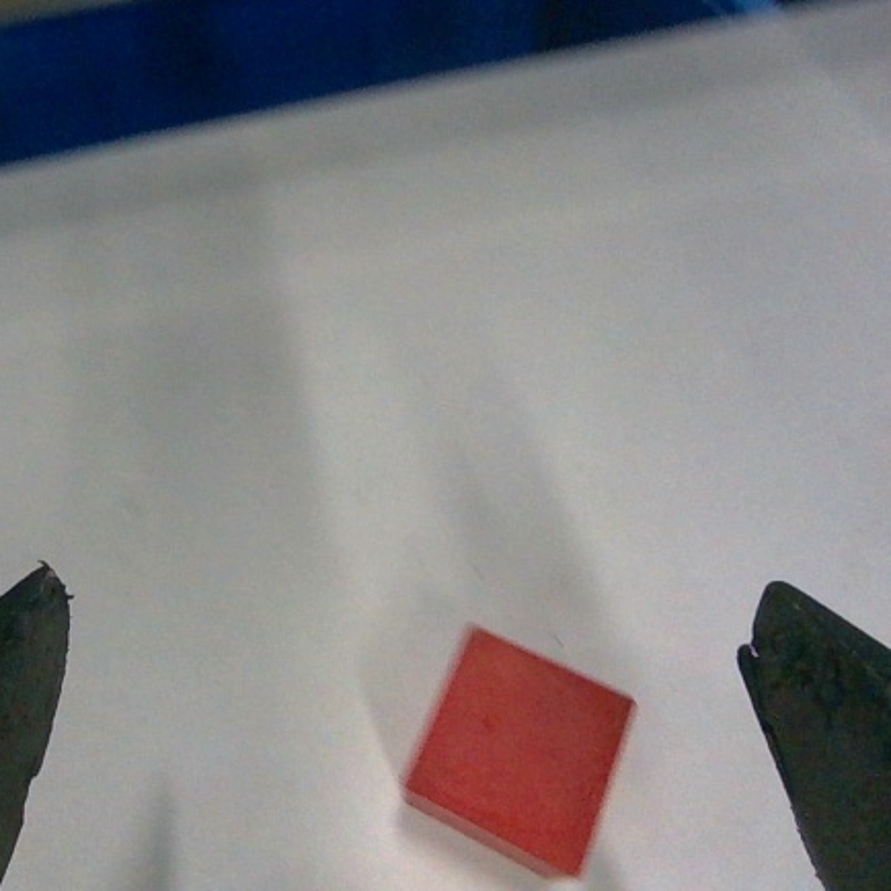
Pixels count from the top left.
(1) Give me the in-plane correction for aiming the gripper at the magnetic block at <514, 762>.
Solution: Right: 29 millimetres / down: 80 millimetres
